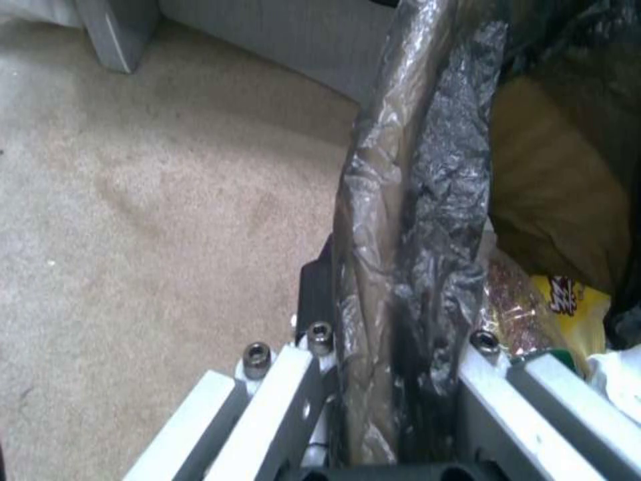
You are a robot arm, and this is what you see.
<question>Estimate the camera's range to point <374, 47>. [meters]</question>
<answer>About 0.555 meters.</answer>
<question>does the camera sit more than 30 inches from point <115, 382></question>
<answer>nope</answer>
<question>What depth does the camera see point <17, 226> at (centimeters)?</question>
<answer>45.0 centimeters.</answer>
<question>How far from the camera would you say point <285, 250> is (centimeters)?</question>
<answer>The camera is 49.9 centimeters from point <285, 250>.</answer>
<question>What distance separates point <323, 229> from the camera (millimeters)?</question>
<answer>I'd say 525 millimeters.</answer>
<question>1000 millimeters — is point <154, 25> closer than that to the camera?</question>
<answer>yep</answer>
